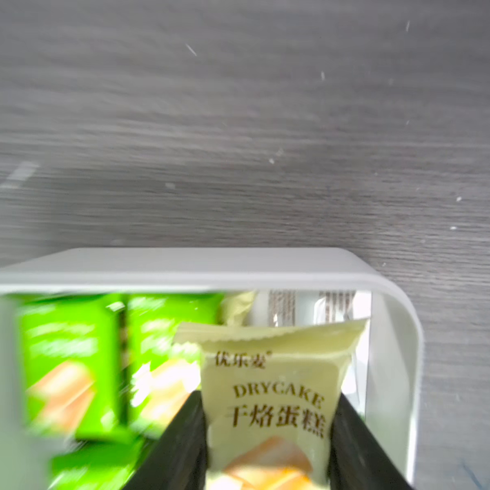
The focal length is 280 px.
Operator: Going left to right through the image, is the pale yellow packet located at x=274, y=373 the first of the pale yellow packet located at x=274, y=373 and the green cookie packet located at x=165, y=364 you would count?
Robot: no
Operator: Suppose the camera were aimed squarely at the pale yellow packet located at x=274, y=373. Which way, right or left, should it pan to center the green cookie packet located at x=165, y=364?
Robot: left
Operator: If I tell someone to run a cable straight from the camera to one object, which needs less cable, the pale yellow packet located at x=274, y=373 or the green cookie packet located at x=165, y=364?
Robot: the pale yellow packet
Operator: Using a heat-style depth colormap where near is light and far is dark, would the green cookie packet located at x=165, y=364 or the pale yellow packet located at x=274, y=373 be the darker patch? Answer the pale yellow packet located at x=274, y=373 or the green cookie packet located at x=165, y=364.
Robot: the green cookie packet
